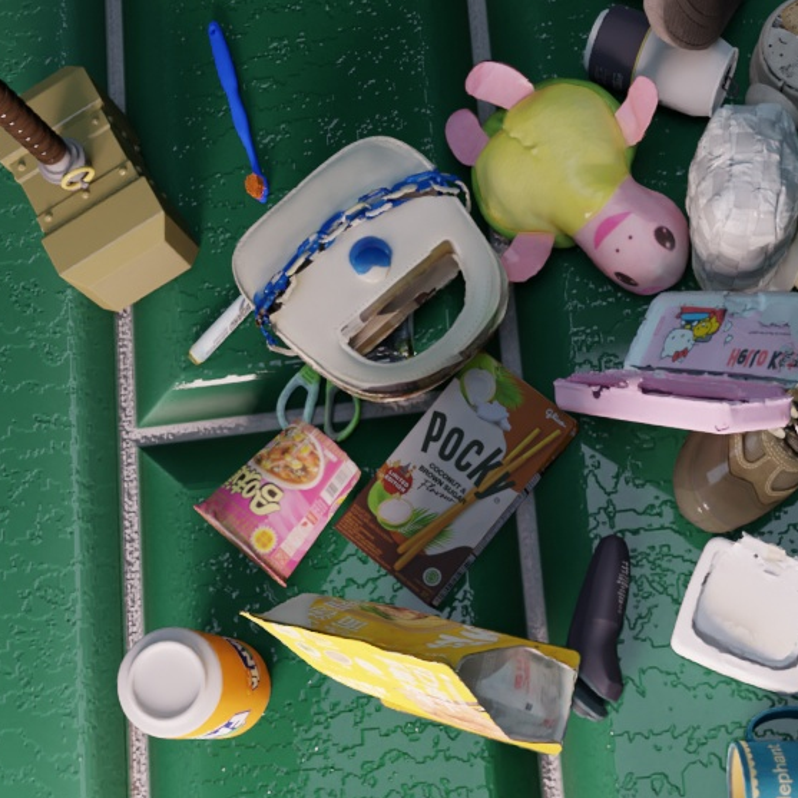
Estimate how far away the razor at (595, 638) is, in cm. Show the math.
Opposite edges: (605, 536), (594, 720)
Actual size across the view ≈ 14.2 cm
Size in the image = √((605 - 594)² + (720 - 536)²) = 184 px
Focal length ≈ 1310 px
Distance from the camera = focal length · actual size / size in the image = 1310 · 14.2 / 184 = 101.1 cm
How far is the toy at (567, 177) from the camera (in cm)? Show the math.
Opposite edges: (478, 63), (671, 287)
Actual size across the view ≈ 23.8 cm
Size in the image = √((671 - 478)² + (287 - 63)²) = 296 px
Distance from the camera = focal length · actual size / size in the image = 1310 · 23.8 / 296 = 105.3 cm
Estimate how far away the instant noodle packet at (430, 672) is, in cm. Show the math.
Opposite edges: (245, 617), (572, 698)
Actual size across the view ≈ 23.6 cm
Size in the image = √((572 - 245)² + (698 - 617)²) = 337 px
Distance from the camera = focal length · actual size / size in the image = 1310 · 23.6 / 337 = 91.7 cm
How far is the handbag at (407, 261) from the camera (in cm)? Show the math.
Opposite edges: (297, 184), (459, 370)
Actual size across the view ≈ 19.5 cm
Size in the image = √((459 - 297)² + (370 - 184)²) = 247 px
Distance from the camera = focal length · actual size / size in the image = 1310 · 19.5 / 247 = 103.4 cm
